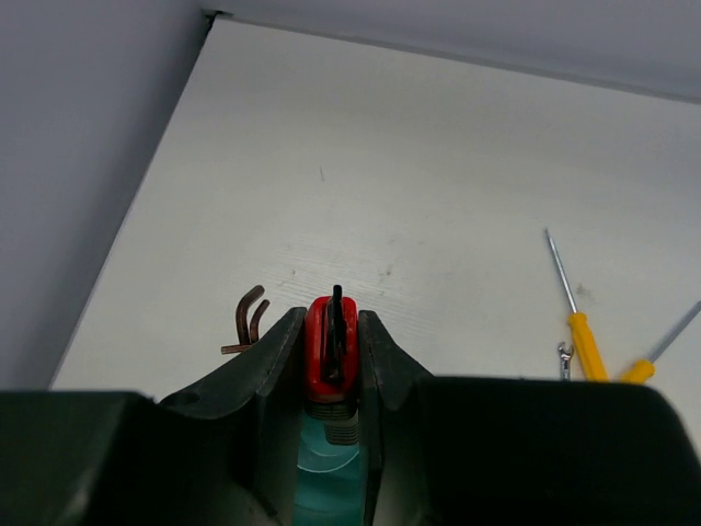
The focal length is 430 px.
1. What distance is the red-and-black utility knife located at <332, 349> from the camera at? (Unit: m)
Estimated at 0.120 metres.
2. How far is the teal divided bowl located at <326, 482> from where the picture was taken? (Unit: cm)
Depth: 33.3 centimetres.
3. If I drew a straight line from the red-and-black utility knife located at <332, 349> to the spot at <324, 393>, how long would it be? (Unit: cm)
About 1.3 centimetres.
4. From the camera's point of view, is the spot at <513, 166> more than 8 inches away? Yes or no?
Yes.
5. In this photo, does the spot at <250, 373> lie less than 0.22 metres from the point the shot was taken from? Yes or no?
Yes.
